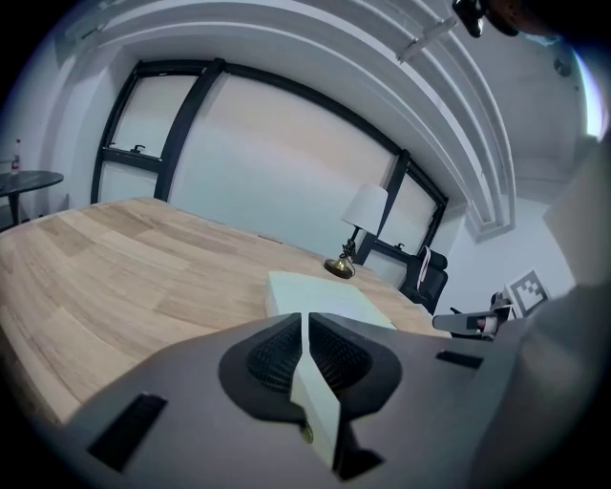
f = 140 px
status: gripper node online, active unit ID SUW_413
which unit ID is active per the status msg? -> SUW_413
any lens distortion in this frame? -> Yes, there's strong fisheye distortion, with dark corners.
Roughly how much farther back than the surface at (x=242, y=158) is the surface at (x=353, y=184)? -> The distance from the camera to the surface at (x=353, y=184) exceeds that to the surface at (x=242, y=158) by 224mm.
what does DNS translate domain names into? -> IP addresses
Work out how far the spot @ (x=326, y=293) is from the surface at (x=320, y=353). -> Straight-line distance, the spot @ (x=326, y=293) to the surface at (x=320, y=353): 185mm.
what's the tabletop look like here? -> It's a light wood-grain surface.
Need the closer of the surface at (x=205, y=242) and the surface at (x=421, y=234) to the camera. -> Of the surface at (x=205, y=242) and the surface at (x=421, y=234), the lower depth value goes to the surface at (x=205, y=242).
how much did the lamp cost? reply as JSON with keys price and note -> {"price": null, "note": "can't tell the price from a photo"}
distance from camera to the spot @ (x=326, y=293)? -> From the lens, the spot @ (x=326, y=293) is about 270mm away.
